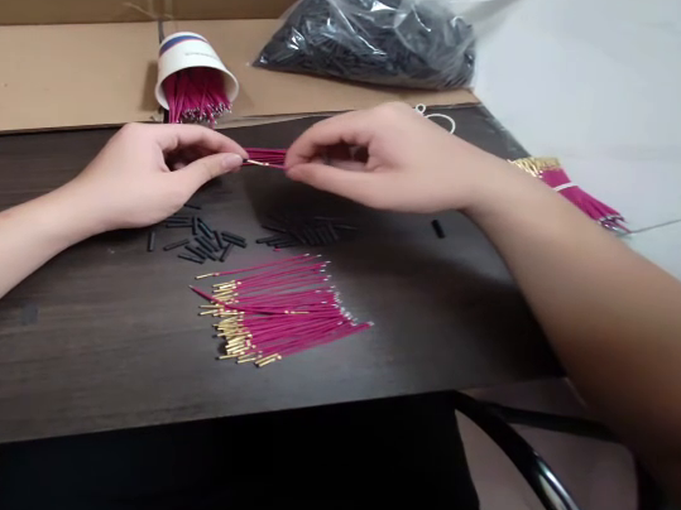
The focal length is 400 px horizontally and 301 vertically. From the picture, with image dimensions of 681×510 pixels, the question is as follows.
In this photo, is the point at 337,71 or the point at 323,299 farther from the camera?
the point at 337,71

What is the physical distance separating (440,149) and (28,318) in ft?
0.998

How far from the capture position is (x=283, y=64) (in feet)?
1.269

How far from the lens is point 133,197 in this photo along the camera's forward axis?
9.21 inches

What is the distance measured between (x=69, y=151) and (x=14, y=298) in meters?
0.170

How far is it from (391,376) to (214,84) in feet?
1.127

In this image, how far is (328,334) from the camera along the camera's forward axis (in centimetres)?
30.5

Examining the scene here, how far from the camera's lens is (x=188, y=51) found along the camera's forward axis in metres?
0.296

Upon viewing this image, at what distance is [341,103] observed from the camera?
0.413 metres

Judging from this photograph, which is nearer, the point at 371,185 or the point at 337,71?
the point at 371,185

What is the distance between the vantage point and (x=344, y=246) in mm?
340

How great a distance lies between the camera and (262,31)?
0.414m

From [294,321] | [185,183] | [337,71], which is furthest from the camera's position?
[337,71]

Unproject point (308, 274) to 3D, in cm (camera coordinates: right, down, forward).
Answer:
(-2.5, 1.9, 32.1)

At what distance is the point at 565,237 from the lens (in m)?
0.283

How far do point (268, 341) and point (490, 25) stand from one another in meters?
0.445

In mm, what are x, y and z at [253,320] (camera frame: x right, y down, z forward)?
(-61, 60, 289)

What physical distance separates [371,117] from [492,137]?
269 millimetres

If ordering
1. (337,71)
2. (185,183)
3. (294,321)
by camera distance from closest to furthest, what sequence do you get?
(185,183), (294,321), (337,71)

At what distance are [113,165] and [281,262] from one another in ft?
0.518

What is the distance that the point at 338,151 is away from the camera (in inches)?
12.75

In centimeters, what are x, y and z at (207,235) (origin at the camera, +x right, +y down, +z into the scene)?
(-10.2, -1.8, 30.6)
